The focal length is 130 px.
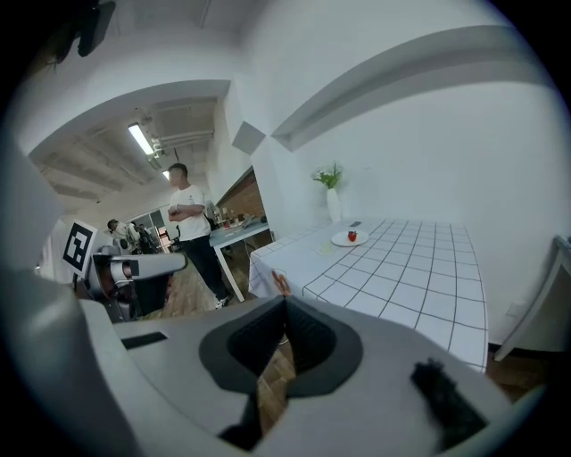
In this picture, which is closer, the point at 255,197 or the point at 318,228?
the point at 318,228

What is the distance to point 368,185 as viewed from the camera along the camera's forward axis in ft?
2.144

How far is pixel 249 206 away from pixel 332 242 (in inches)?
79.67

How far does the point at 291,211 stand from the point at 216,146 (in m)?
2.795

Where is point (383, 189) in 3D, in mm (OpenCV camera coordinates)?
(498, -200, 594)

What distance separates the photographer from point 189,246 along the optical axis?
50.81 inches

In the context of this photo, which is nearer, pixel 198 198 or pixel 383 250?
pixel 383 250

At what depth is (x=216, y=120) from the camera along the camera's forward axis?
212.5cm

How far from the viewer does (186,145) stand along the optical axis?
2.871 meters

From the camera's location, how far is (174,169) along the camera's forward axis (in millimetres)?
1208

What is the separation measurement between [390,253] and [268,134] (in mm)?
1091

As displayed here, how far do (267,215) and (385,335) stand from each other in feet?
4.410

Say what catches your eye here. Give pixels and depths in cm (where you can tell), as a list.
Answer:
- small white plate [339, 239]: 54.7 cm
- checked tabletop [420, 277]

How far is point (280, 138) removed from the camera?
3.197 feet

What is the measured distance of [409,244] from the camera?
14.32 inches

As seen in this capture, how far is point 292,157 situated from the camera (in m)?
1.041

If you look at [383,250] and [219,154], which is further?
[219,154]

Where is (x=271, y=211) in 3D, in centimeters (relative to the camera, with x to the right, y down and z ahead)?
(-13.9, -16.2, 124.8)
